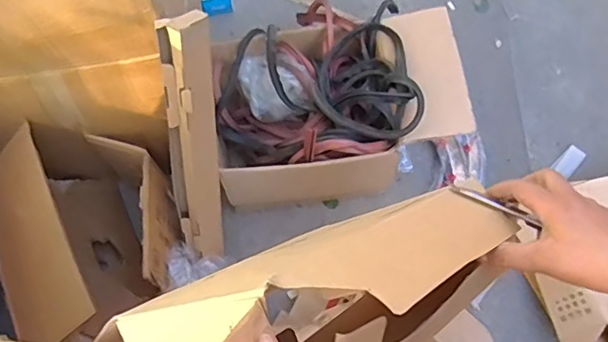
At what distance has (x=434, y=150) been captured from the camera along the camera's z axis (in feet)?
4.547

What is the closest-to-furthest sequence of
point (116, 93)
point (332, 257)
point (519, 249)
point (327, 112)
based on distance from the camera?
point (332, 257)
point (519, 249)
point (116, 93)
point (327, 112)

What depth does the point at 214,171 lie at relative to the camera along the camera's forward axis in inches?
44.09

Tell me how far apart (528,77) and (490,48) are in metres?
0.136

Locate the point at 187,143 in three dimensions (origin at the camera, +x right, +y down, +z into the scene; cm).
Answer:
(-22.2, -5.2, 103.6)

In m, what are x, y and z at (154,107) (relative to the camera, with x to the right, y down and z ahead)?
(-0.303, -0.126, 1.095)

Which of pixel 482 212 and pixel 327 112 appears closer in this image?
pixel 482 212

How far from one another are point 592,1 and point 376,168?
76.6cm

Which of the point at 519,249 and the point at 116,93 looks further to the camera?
the point at 116,93

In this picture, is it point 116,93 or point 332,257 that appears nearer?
point 332,257

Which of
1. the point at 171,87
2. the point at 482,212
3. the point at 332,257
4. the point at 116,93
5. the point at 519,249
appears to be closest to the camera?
the point at 332,257

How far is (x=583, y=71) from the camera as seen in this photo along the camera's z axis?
1.439 m

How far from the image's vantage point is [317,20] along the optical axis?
1327 mm

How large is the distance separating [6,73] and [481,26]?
1.204 m

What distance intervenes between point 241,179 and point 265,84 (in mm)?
241

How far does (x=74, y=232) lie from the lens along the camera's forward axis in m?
1.229

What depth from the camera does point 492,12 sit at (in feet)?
5.158

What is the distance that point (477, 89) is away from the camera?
1468mm

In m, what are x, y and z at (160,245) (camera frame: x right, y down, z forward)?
(-0.292, 0.152, 1.098)

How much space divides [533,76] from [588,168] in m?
0.274

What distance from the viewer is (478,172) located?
1.365 meters

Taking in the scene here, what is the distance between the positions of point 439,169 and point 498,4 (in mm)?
557

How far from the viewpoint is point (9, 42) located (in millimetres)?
845
